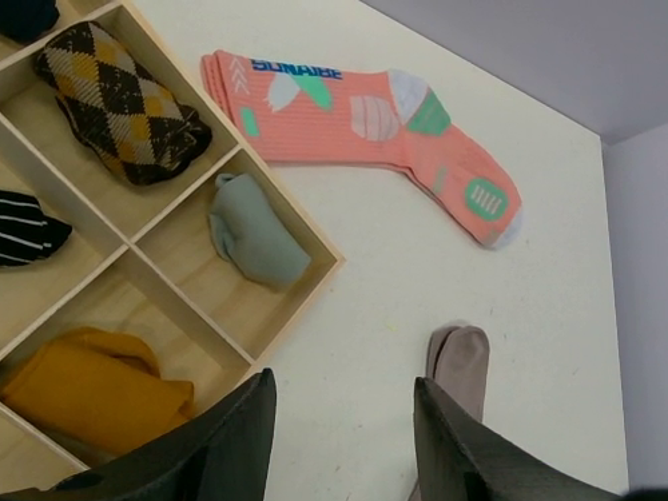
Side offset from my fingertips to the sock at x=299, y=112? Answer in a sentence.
Centering the tool tip on the sock at x=299, y=112 calls for a sideways translation of 5.2 cm left.

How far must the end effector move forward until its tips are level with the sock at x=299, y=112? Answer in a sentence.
The forward distance from the fingertips along the approach axis to the sock at x=299, y=112 is 33.2 cm.

